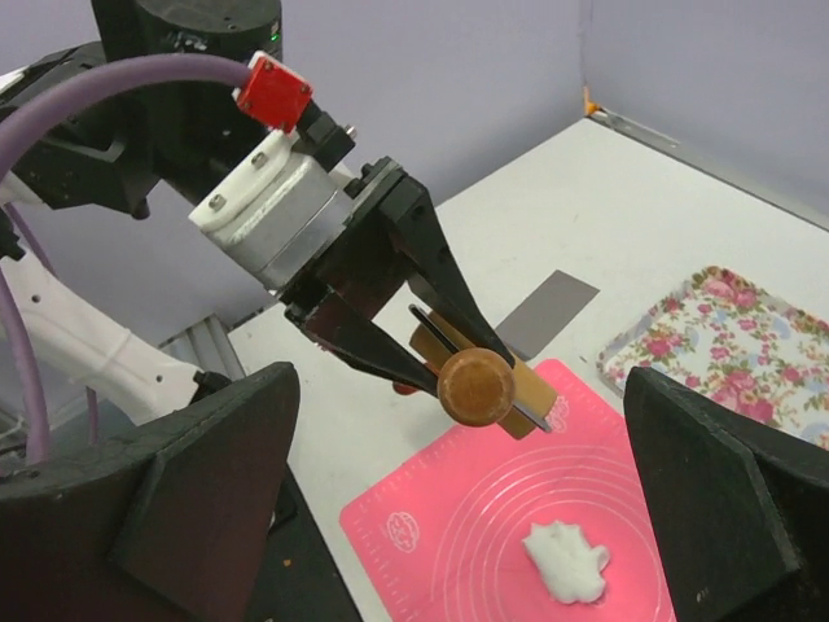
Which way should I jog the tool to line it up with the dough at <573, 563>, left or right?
right
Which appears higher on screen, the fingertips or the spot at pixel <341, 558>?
the fingertips
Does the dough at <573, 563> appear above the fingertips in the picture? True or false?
false
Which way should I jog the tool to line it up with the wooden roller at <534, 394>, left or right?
right
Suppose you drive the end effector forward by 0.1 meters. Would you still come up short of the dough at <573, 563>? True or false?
false
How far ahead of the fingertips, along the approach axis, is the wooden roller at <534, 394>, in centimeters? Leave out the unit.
7.3
